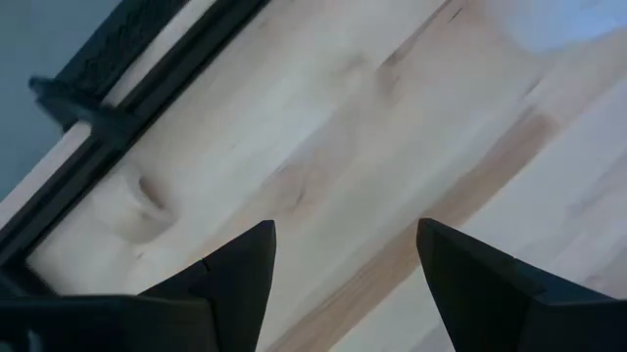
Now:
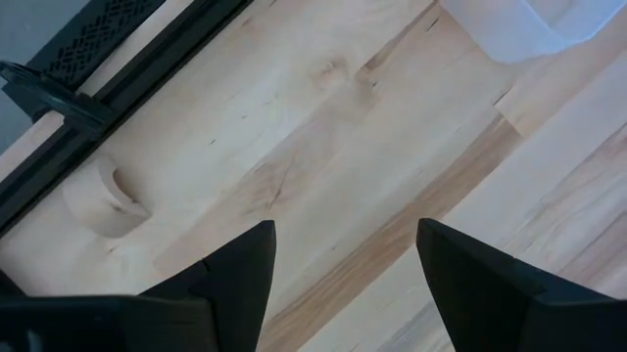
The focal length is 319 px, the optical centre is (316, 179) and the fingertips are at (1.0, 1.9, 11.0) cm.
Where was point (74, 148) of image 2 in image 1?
[101, 157]
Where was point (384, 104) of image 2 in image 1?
[406, 101]
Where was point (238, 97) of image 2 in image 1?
[257, 100]
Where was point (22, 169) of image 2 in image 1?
[53, 181]
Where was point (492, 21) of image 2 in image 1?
[521, 7]
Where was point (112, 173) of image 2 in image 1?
[138, 180]
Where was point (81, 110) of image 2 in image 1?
[107, 120]
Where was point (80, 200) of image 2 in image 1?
[109, 208]
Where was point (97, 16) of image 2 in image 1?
[120, 25]
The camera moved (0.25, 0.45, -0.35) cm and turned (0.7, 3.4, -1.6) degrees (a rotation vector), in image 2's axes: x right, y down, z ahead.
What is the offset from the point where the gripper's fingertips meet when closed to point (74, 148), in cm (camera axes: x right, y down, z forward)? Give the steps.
Same point in image 1: (101, 157)
Lens distortion: small
Without the rotation = (101, 157) rotated by (-0.7, -3.4, 1.6) degrees = (73, 154)
Shift in y = 154 - 148 = 6 px, too small to triangulate
Estimated depth ≈ 22.9 cm
Right of the camera ≈ -17.6 cm
Down from the camera ≈ -2.3 cm
From the fingertips = (right, down, depth) - fingertips = (-17.6, -2.3, 22.9) - (1.0, 1.9, 11.0) = (-18.6, -4.2, 11.9) cm
If I closed now, would that point be between the fingertips? no
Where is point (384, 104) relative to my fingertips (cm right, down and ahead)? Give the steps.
Same point in image 1: (406, 101)
Lens distortion: small
Without the rotation = (406, 101) rotated by (-0.7, -3.4, 1.6) degrees = (388, 108)
Shift in x = 388 - 384 = 4 px, too small to triangulate
Estimated depth ≈ 25.0 cm
Right of the camera = (x - centre x) · depth / focal length = (384 - 316) · 25.0 / 319 = 5.3 cm
Down from the camera = (y - centre y) · depth / focal length = (104 - 179) · 25.0 / 319 = -5.9 cm
From the fingertips = (right, down, depth) - fingertips = (5.3, -5.9, 25.0) - (1.0, 1.9, 11.0) = (4.3, -7.8, 14.0) cm
If I closed now, would that point be between the fingertips? no
